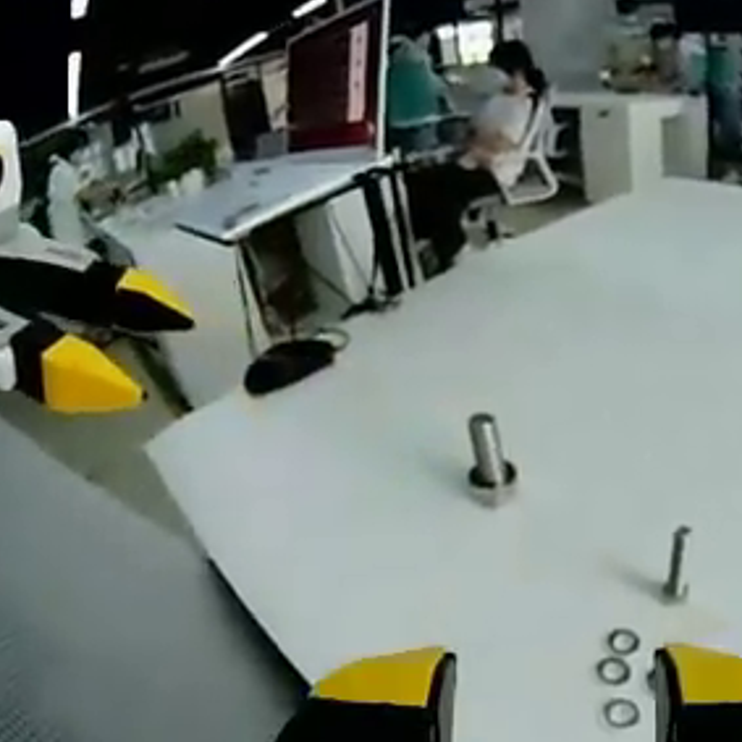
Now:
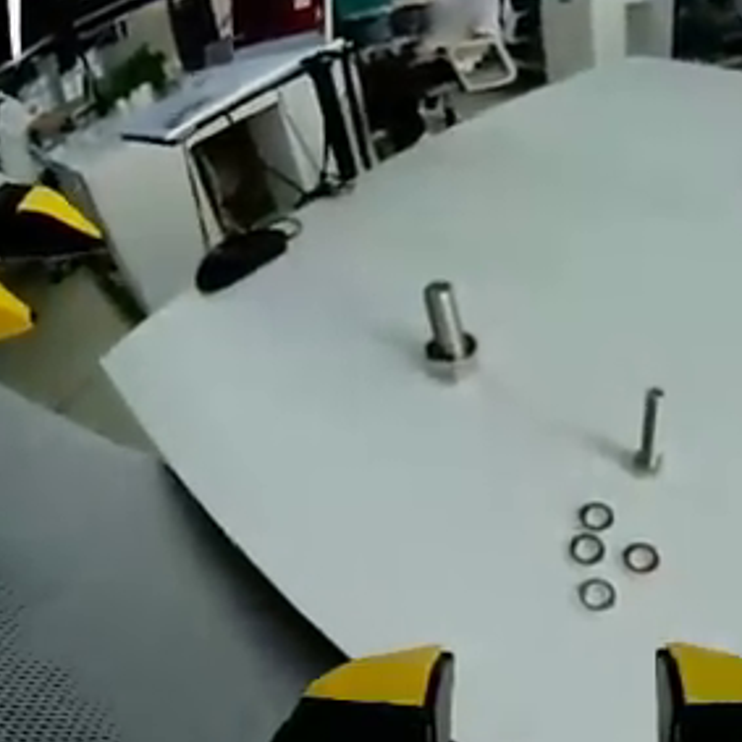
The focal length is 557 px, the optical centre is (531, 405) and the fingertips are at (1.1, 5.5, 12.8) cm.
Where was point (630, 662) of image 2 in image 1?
out of view
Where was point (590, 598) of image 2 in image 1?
[614, 716]
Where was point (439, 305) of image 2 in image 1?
[482, 435]
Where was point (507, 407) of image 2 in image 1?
[543, 536]
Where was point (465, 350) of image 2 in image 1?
[505, 477]
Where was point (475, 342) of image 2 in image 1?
[514, 469]
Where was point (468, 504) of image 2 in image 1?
[502, 626]
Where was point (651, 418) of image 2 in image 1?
[678, 552]
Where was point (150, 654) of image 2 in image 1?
[187, 737]
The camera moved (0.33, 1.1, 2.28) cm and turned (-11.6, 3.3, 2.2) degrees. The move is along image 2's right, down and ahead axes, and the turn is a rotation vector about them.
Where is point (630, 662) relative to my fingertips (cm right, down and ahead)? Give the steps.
Match in image 1: out of view, so can't triangulate
Depth ≈ 23.0 cm
Right of the camera ≈ 4.5 cm
Down from the camera ≈ 11.6 cm
Offset = (right, down, depth) − fingertips = (4.5, 11.6, 23.0) − (1.1, 5.5, 12.8) = (3.4, 6.1, 10.2) cm
Between the fingers? no
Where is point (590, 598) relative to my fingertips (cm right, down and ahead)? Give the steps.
Match in image 1: (614, 716)
Lens distortion: too large to triangulate
Depth ≈ 25.4 cm
Right of the camera ≈ 2.8 cm
Down from the camera ≈ 9.2 cm
Offset = (right, down, depth) − fingertips = (2.8, 9.2, 25.4) − (1.1, 5.5, 12.8) = (1.7, 3.7, 12.6) cm
Between the fingers? no
